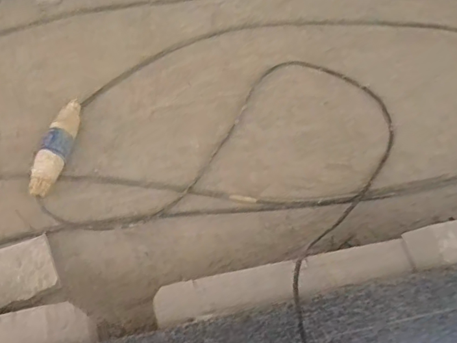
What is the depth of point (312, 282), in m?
0.60
